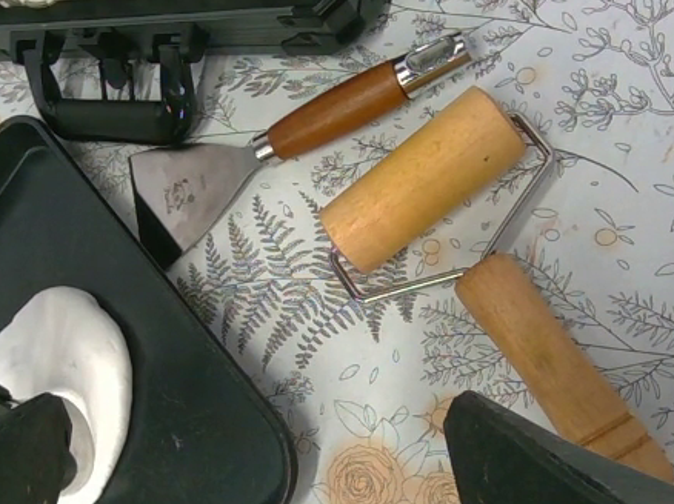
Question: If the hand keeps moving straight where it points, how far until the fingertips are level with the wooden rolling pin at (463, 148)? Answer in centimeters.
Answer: around 16.6cm

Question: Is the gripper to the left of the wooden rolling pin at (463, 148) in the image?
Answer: yes

